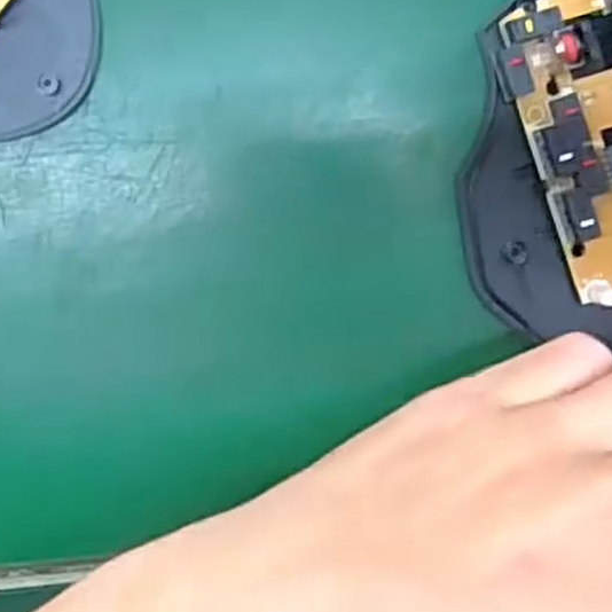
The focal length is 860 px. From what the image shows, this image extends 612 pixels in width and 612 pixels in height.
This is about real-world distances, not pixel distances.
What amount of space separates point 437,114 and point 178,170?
0.071 m

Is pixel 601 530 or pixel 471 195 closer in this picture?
pixel 601 530

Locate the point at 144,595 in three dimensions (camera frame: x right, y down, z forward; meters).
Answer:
(-0.031, 0.054, 0.175)

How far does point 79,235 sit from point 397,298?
0.091 m

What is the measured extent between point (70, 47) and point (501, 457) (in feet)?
0.480

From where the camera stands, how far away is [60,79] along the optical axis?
0.221 metres

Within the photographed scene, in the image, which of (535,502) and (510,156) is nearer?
(535,502)

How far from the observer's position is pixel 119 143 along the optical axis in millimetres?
226

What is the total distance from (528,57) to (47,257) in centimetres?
13.7

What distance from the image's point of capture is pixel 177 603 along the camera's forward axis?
0.170 metres

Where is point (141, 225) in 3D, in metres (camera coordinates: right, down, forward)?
(-0.044, -0.022, 0.229)

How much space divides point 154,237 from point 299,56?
0.064 meters

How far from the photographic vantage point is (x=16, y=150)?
8.82 inches

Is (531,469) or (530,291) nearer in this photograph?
(531,469)

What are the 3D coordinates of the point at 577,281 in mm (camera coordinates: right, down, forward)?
(69, -8, 232)

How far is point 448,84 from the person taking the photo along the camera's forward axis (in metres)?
0.231

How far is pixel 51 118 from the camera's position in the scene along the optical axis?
0.223m

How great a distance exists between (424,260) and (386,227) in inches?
0.57

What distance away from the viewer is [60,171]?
0.739ft

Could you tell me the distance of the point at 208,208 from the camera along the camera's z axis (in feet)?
0.759

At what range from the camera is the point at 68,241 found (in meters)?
0.228
